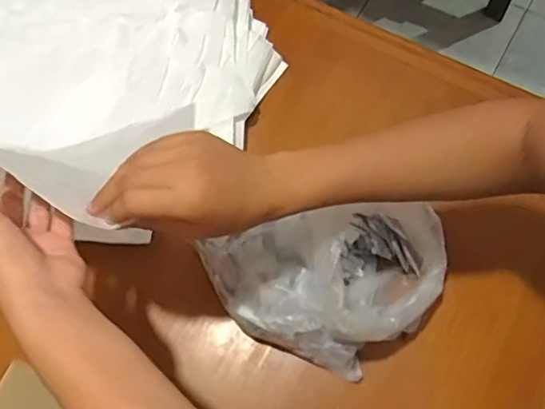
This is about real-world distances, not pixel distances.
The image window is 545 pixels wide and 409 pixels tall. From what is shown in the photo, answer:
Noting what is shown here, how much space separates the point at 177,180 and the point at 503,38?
1.364 meters

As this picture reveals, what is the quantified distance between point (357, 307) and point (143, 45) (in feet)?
1.239

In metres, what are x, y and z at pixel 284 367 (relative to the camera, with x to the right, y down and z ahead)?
(0.011, 0.157, 0.546)

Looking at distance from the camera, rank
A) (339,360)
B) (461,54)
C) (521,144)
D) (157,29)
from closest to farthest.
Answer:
(521,144) → (339,360) → (157,29) → (461,54)

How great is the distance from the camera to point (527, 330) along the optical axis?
1.736ft

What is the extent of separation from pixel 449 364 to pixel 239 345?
198mm

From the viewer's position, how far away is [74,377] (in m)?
0.315

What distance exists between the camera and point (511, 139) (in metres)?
0.386

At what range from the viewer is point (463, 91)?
2.116 ft

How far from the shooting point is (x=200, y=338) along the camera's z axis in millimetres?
557

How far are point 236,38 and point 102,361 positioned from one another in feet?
1.419

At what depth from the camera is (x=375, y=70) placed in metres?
0.664

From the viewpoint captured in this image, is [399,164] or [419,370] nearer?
[399,164]

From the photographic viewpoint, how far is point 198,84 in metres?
0.631

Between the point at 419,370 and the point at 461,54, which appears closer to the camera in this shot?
the point at 419,370

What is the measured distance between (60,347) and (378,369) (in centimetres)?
31.6

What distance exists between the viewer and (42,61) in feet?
2.137

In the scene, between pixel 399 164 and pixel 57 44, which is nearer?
pixel 399 164

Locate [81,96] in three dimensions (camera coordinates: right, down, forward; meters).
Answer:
(-0.214, -0.121, 0.636)

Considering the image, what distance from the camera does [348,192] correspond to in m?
0.414

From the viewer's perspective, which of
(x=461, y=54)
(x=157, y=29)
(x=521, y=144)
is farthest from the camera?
(x=461, y=54)

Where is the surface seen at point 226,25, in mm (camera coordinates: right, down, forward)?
(-52, -204, 648)

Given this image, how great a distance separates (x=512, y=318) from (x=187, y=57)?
1.416 ft
